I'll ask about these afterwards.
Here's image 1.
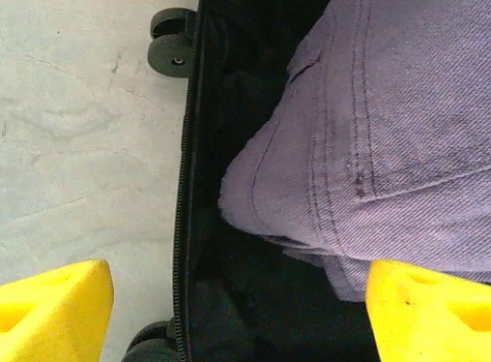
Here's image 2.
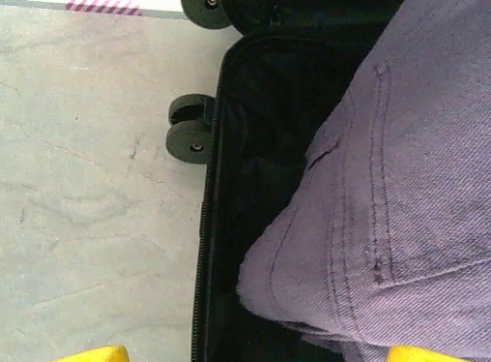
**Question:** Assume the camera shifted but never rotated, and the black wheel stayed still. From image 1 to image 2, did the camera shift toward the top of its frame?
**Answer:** yes

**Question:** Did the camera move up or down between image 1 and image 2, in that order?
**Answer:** up

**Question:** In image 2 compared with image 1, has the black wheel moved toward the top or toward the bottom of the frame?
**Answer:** toward the bottom

